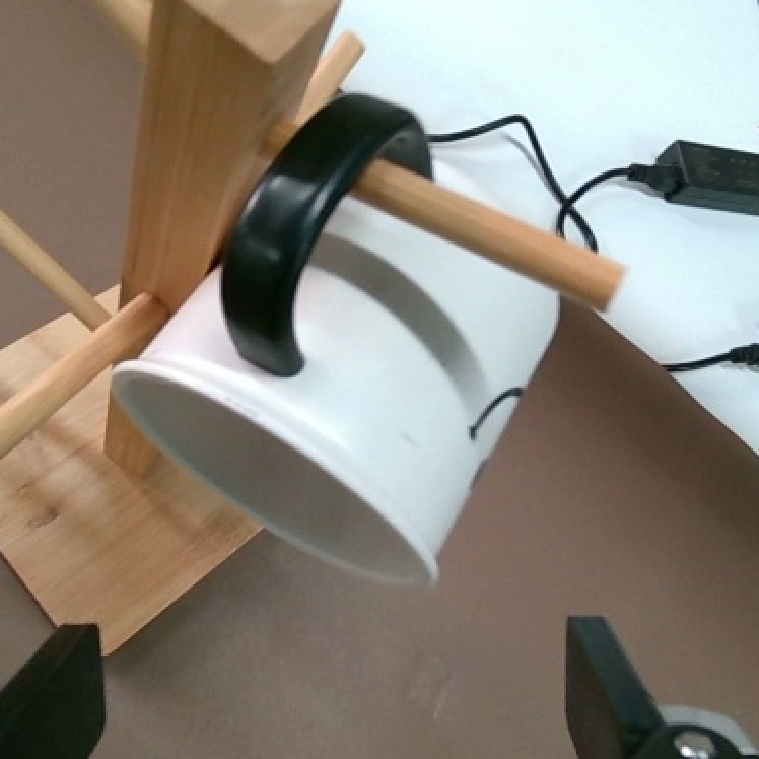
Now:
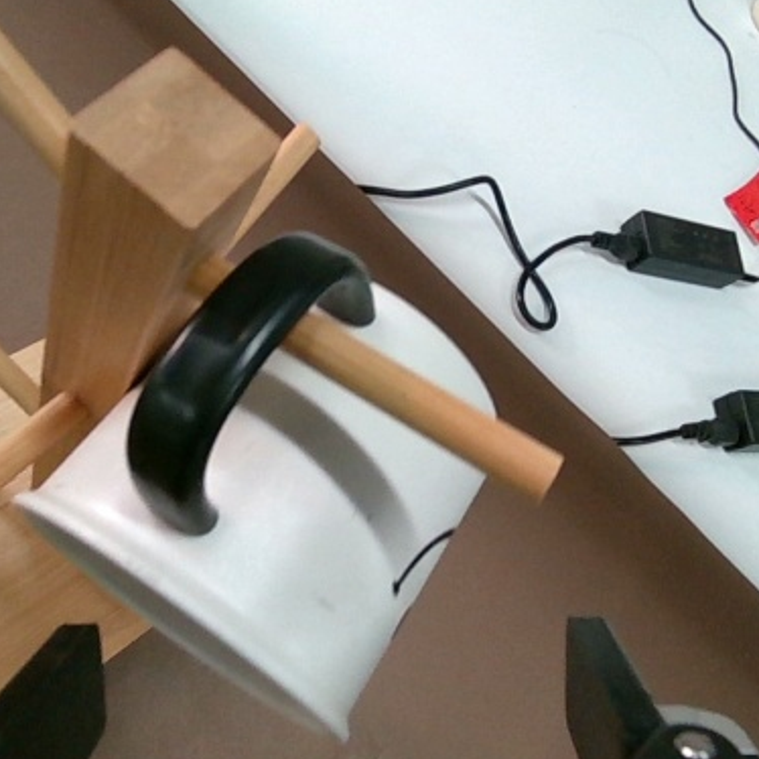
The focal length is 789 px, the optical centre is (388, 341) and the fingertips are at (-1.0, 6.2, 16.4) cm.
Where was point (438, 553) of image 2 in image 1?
[509, 409]
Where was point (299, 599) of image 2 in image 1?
[386, 434]
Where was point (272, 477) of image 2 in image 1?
[353, 326]
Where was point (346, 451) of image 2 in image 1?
[418, 303]
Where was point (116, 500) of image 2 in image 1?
[213, 353]
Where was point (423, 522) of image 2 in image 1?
[494, 374]
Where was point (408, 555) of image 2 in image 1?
[482, 403]
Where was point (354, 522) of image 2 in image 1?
[430, 367]
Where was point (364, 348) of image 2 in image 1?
[431, 186]
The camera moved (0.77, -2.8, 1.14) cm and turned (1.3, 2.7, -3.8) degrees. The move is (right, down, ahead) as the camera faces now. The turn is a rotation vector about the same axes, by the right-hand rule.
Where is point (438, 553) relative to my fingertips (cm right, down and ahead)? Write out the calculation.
Same point in image 1: (509, 409)
Lens distortion: small
Corrected for the turn = (509, 409) rotated by (-1.3, -2.7, 3.8) degrees = (466, 433)
Parallax in y = 433 − 553 = -120 px
Pixels from centre = 433 − 341 = 92 px
Depth = (focal length × move down − pixels from centre × move ahead) ÷ parallax = (789 × (-2.8) − 92 × 1.14) ÷ (-120) = (-2209.2 − 104.88) ÷ (-120) = -2314.08 ÷ (-120) = 19.3 cm
Right of the camera = (x − centre x) × depth ÷ focal length = (438 − 388) × 19.3 ÷ 789 = 1.2 cm
Down from the camera = (y − centre y) × depth ÷ focal length = (553 − 341) × 19.3 ÷ 789 = 5.2 cm
Offset = (right, down, depth) − fingertips = (1.2, 5.2, 19.3) − (-1.0, 6.2, 16.4) = (2.2, -1.0, 2.9) cm
Between the fingers? no
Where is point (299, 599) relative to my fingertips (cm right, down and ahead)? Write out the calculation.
Same point in image 1: (386, 434)
Lens distortion: small
Corrected for the turn = (386, 434) rotated by (-1.3, -2.7, 3.8) degrees = (342, 451)
Parallax in y = 451 − 599 = -148 px
Pixels from centre = 451 − 341 = 110 px
Depth = (focal length × move down − pixels from centre × move ahead) ÷ parallax = (789 × (-2.8) − 110 × 1.14) ÷ (-148) = (-2209.2 − 125.4) ÷ (-148) = -2334.6 ÷ (-148) = 15.8 cm
Right of the camera = (x − centre x) × depth ÷ focal length = (299 − 388) × 15.8 ÷ 789 = -1.8 cm
Down from the camera = (y − centre y) × depth ÷ focal length = (599 − 341) × 15.8 ÷ 789 = 5.2 cm
Offset = (right, down, depth) − fingertips = (-1.8, 5.2, 15.8) − (-1.0, 6.2, 16.4) = (-0.8, -1.0, -0.6) cm
Between the fingers? maybe
